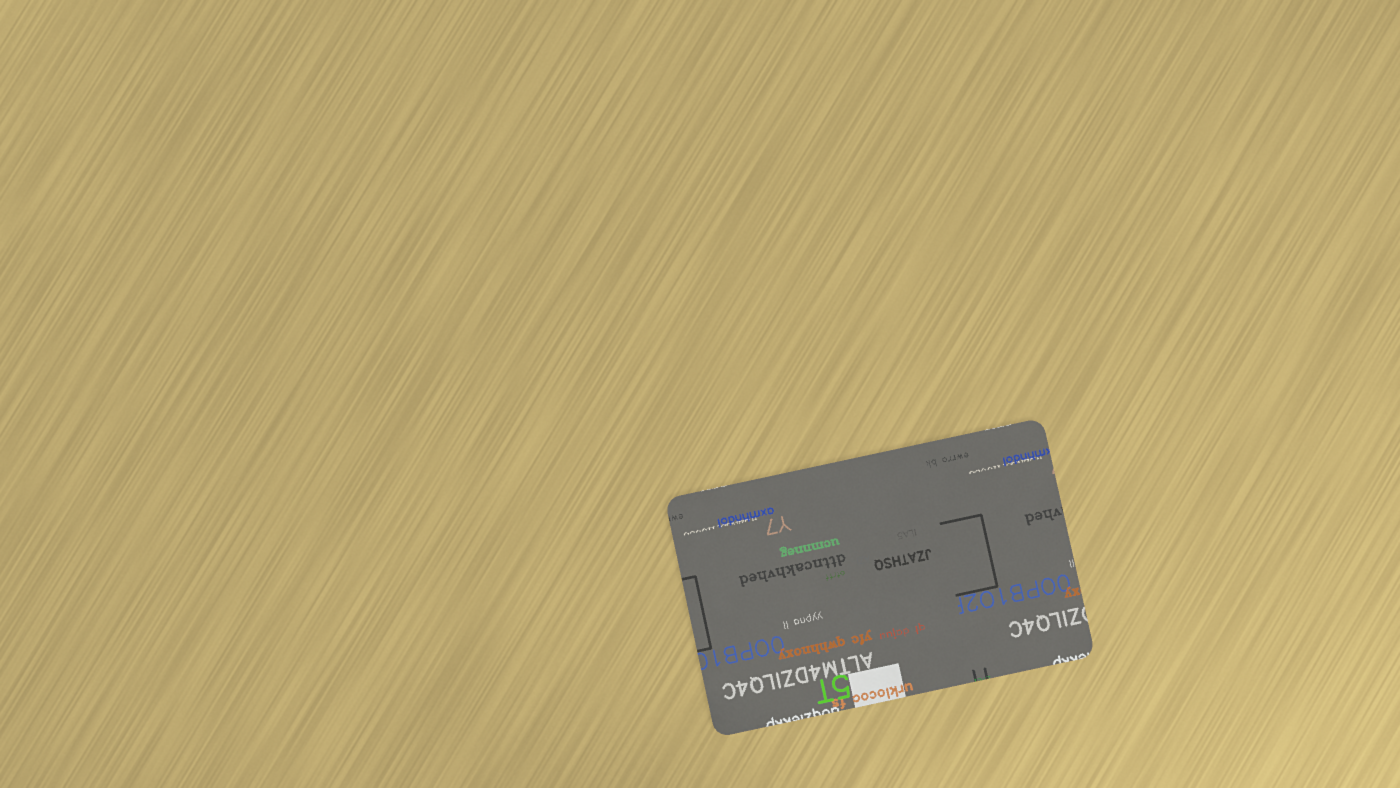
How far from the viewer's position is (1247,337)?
673 mm

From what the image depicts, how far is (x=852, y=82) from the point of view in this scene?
26.66 inches

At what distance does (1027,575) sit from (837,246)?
8.5cm

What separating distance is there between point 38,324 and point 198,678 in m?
0.09

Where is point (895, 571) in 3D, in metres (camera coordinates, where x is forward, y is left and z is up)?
(0.668, -0.043, -0.039)

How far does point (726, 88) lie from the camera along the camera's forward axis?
677mm

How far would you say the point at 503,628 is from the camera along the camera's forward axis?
0.67 metres

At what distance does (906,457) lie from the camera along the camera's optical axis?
0.67m

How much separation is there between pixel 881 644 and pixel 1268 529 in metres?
0.09

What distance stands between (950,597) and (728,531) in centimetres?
5.1

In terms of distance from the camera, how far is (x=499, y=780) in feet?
2.18

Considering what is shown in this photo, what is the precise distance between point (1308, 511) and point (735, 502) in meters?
0.13

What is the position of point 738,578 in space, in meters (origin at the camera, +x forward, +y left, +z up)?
(0.668, -0.009, -0.041)

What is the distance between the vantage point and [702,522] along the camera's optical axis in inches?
26.33

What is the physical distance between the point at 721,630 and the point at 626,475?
0.04m

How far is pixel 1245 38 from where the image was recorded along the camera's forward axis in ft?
2.22

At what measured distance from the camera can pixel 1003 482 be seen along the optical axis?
2.196 feet

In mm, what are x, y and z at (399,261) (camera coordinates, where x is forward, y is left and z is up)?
(674, 67, 30)
